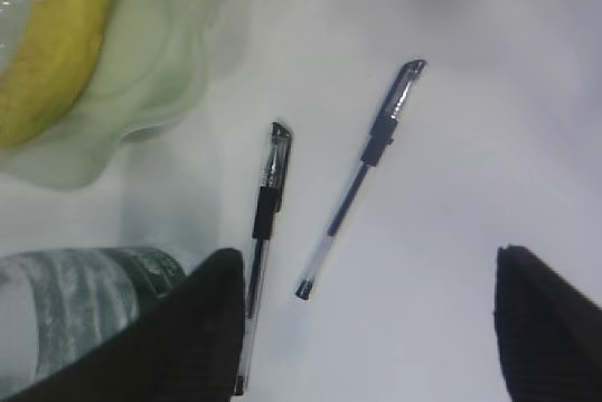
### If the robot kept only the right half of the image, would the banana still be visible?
no

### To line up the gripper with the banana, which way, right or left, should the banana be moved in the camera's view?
right

